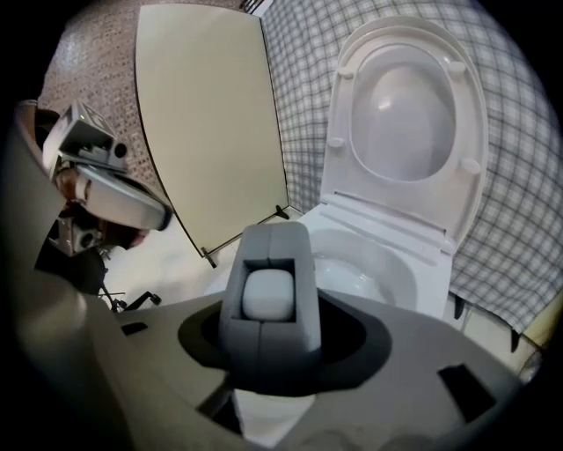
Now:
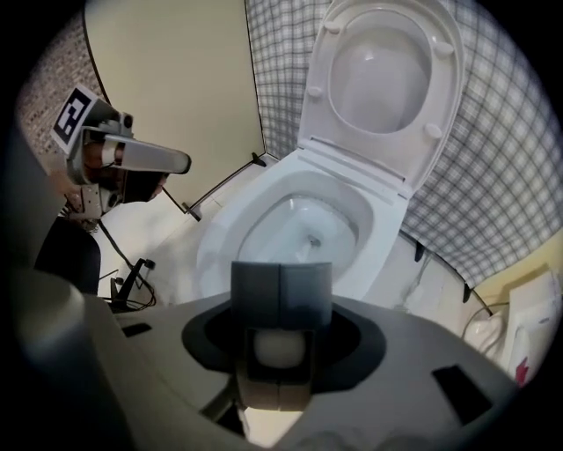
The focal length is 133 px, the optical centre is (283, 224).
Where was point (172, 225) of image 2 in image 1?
[188, 266]
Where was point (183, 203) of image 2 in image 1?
[202, 248]
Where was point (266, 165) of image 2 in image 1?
[288, 217]
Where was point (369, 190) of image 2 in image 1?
[405, 250]
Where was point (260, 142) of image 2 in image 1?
[285, 195]
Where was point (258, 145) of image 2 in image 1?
[282, 199]
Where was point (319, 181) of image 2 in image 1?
[345, 240]
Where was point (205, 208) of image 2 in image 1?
[223, 256]
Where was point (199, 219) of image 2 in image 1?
[214, 266]
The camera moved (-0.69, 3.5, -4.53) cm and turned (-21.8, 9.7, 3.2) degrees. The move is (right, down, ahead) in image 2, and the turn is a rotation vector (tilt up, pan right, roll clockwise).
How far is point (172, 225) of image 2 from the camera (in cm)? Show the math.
In image 1: (188, 266)
Lens distortion: too large to triangulate
Estimated depth ≈ 80.8 cm
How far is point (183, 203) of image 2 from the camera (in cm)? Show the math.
In image 1: (202, 248)
Lens distortion: too large to triangulate
Estimated depth ≈ 75.3 cm
